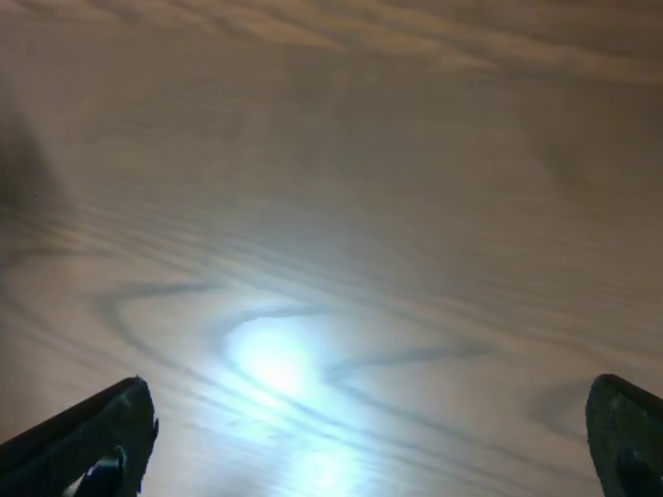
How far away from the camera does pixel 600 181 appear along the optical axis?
267mm

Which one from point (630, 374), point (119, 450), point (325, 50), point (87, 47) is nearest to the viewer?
point (119, 450)

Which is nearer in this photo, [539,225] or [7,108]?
[539,225]

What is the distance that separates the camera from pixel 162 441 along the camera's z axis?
1.177ft

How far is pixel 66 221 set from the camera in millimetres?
373

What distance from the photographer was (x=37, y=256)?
0.382m

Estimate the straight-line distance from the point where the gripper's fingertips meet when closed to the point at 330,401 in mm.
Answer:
238

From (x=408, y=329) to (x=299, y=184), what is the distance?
0.126 m

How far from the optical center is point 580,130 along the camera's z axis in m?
0.268

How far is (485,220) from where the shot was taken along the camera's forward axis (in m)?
0.286

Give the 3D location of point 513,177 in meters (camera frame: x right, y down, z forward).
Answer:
(0.117, -0.046, 0.280)

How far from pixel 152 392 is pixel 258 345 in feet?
0.325

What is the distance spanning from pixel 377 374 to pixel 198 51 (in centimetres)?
26.8

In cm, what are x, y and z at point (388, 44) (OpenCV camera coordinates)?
(3.9, -13.7, 29.8)

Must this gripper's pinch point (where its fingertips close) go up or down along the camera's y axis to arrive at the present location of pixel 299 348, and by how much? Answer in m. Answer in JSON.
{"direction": "down", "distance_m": 0.038}

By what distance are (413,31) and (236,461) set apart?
0.334m

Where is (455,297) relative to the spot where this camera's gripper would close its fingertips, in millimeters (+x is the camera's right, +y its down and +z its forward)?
(76, -2, 199)

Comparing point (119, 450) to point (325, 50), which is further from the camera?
point (325, 50)

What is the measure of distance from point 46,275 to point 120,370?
0.101 metres

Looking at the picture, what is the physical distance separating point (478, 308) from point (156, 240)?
0.242 metres

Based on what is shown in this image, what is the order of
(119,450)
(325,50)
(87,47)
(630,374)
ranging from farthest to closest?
(87,47) > (325,50) > (630,374) > (119,450)

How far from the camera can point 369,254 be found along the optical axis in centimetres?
30.8

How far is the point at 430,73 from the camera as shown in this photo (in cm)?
29.2

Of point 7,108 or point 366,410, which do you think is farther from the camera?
point 7,108

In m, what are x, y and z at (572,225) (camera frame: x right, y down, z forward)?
(0.153, -0.014, 0.272)

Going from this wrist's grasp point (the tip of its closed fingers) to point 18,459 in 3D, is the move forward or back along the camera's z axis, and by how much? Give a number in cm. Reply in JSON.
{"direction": "back", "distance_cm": 3.2}

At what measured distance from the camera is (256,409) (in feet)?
1.103
